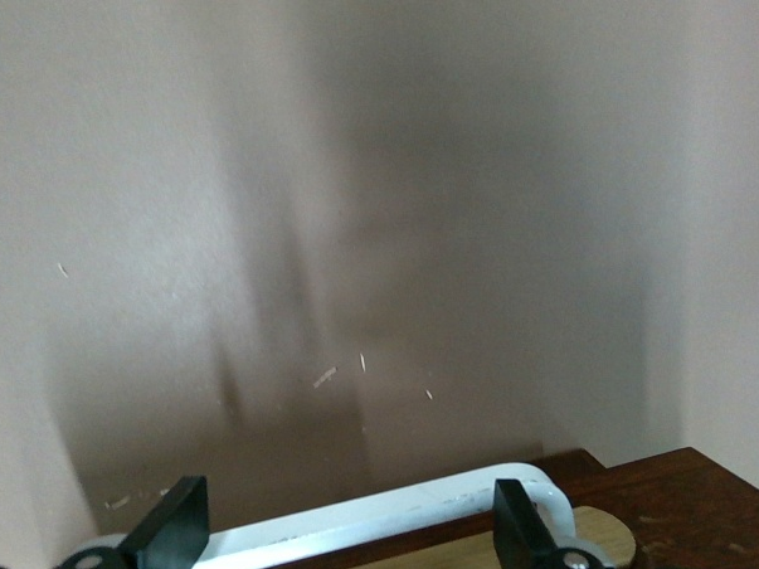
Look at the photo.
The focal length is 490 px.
three-part gripper move to the handle at [392, 514] - 1.3 cm right, 0.3 cm down, 0.9 cm back
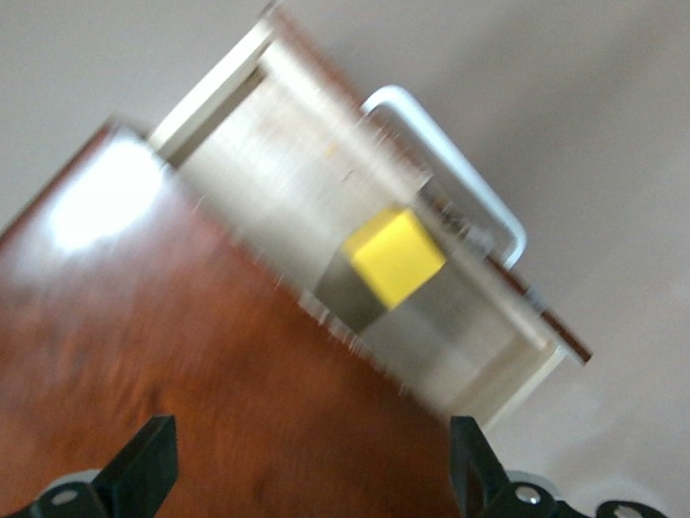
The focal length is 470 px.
three-part gripper move to the block at [396, 257] - 4.7 cm right, 4.4 cm up, 16.6 cm forward
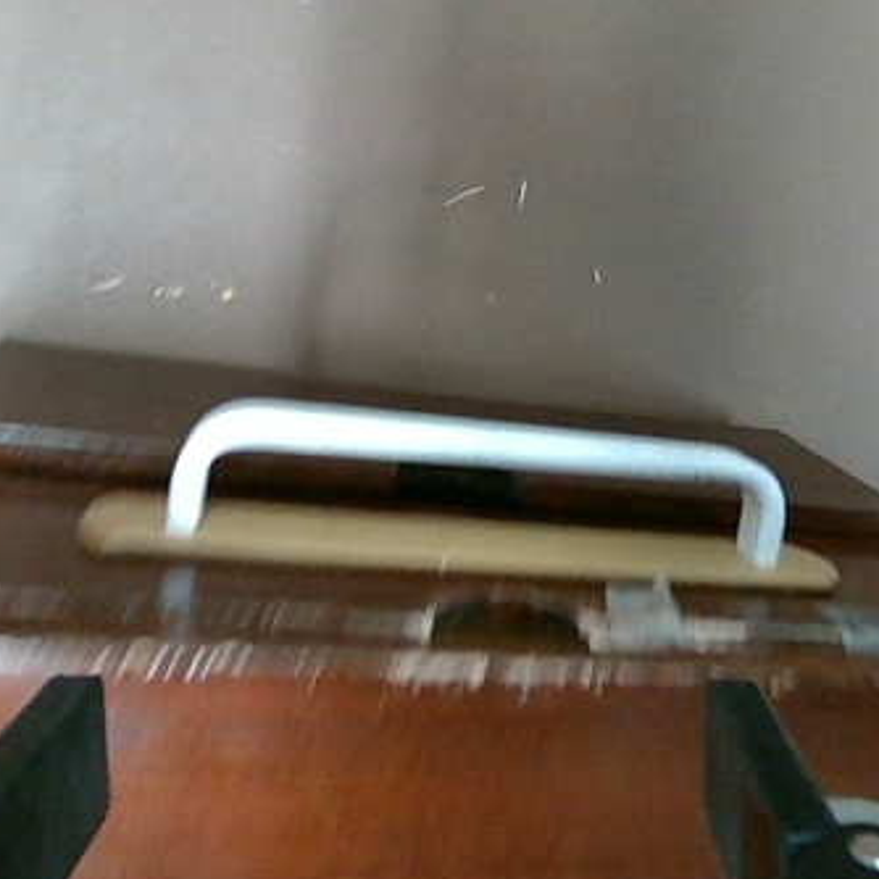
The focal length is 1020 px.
three-part gripper move to the white bar handle at [477, 456] - 1.2 cm right, 1.9 cm up, 9.9 cm forward
